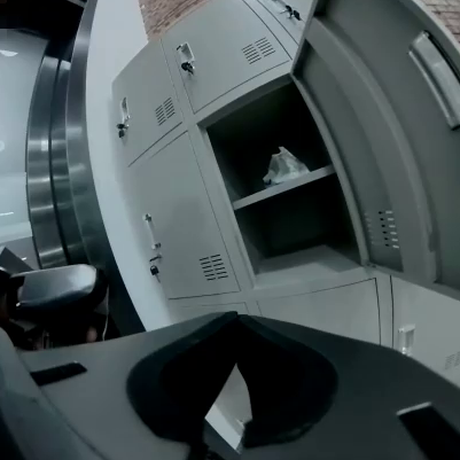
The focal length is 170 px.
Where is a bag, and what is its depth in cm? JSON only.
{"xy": [285, 165], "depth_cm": 39.9}
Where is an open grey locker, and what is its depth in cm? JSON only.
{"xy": [279, 208], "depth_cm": 74.6}
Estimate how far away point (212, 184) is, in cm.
39.3
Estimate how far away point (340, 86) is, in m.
0.197
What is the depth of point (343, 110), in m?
0.221
